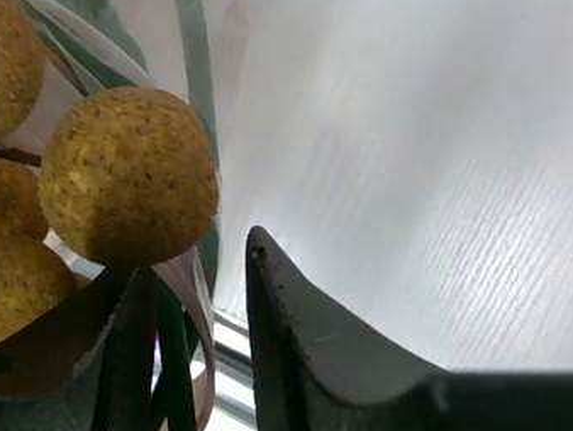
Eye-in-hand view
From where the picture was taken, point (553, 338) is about 32.2 cm away.
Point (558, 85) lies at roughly 31.0 cm from the camera.
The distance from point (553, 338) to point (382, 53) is 15.3 cm.
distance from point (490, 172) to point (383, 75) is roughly 6.6 cm
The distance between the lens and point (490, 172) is 31.7 cm.
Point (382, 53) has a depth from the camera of 31.5 cm.
